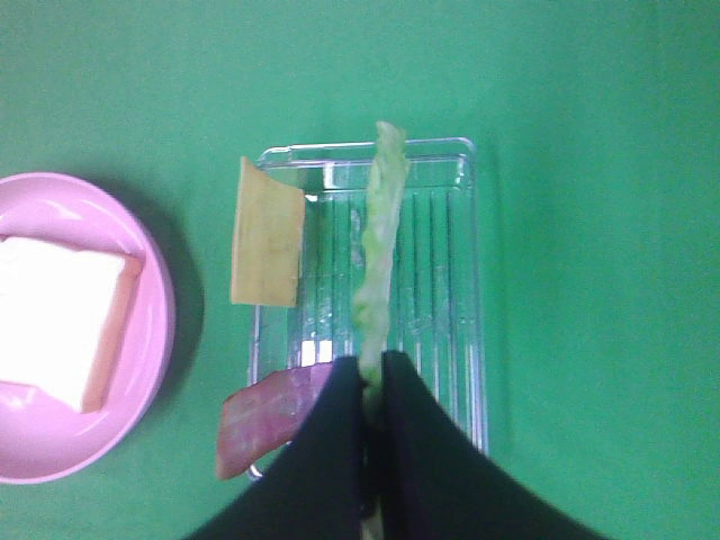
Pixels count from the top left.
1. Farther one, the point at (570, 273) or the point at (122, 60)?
the point at (122, 60)
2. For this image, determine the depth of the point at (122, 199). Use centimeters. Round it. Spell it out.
forty-two centimetres
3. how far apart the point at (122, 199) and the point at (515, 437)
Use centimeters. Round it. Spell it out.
thirty-two centimetres
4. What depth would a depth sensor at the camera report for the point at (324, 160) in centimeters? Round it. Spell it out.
thirty-nine centimetres
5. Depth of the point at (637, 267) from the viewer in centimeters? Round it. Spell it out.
thirty-four centimetres
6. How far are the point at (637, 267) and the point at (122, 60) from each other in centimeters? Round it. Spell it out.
forty centimetres
